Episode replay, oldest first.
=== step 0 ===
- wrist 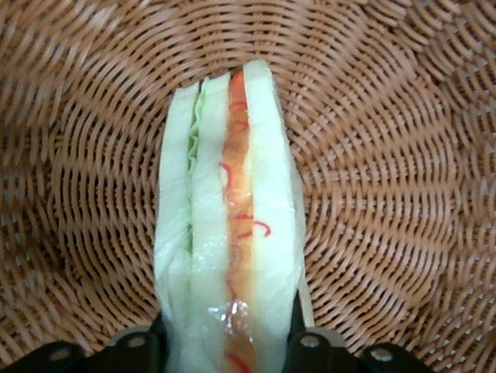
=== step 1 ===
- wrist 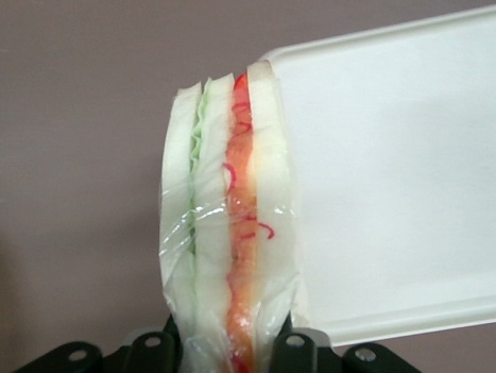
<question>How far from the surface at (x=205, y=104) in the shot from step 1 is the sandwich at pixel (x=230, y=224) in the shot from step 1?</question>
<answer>5.0 centimeters</answer>
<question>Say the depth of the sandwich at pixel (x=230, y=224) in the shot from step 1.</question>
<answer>13.1 centimeters</answer>
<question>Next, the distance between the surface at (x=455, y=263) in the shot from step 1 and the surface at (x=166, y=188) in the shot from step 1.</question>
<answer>30.9 centimeters</answer>
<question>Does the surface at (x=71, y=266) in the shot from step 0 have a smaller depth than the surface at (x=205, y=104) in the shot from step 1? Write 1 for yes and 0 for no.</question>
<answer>0</answer>
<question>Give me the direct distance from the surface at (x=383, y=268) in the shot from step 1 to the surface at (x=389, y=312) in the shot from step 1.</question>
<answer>4.1 centimeters</answer>
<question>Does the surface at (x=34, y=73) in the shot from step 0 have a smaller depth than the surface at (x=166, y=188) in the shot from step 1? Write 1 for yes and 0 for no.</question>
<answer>0</answer>
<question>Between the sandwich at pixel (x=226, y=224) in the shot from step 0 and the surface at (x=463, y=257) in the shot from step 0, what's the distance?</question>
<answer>13.8 centimeters</answer>
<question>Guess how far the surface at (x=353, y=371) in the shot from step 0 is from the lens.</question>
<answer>11.0 centimeters</answer>
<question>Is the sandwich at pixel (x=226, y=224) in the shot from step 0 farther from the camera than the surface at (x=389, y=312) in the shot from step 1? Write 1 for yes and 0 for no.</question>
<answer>0</answer>
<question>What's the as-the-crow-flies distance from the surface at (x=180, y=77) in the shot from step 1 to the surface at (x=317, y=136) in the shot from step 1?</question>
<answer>13.3 centimeters</answer>
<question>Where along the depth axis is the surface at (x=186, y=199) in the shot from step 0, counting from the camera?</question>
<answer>15.2 centimeters</answer>
